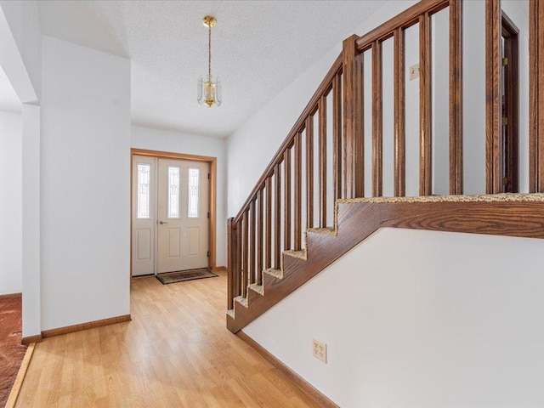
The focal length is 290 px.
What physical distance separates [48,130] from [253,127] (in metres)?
2.50

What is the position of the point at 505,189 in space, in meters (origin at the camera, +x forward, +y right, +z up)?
(2.11, 1.70, 0.10)

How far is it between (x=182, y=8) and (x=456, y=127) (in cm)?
205

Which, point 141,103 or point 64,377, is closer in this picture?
point 64,377

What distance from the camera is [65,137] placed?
254cm

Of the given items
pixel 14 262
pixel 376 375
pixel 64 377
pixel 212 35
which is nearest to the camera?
pixel 376 375

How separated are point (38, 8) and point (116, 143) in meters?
1.09

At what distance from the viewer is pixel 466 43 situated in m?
2.04

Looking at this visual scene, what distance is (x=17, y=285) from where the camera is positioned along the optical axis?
3.64 m

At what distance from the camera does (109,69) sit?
9.05 ft

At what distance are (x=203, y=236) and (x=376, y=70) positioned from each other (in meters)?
4.53

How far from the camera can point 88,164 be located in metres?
2.64

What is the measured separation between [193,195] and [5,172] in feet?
8.18

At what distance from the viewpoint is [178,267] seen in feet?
16.7

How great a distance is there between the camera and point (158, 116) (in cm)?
423

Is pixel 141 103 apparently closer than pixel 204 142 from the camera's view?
Yes

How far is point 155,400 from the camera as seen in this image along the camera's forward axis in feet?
5.59

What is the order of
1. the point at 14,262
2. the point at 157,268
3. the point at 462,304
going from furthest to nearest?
the point at 157,268 → the point at 14,262 → the point at 462,304

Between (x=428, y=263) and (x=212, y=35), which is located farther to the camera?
(x=212, y=35)

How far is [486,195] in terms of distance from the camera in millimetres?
930

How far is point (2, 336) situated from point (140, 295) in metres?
1.39

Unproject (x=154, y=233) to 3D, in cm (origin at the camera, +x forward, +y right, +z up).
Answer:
(487, -198, -49)

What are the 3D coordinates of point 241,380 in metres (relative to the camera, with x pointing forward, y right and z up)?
(1.90, -0.20, -1.15)
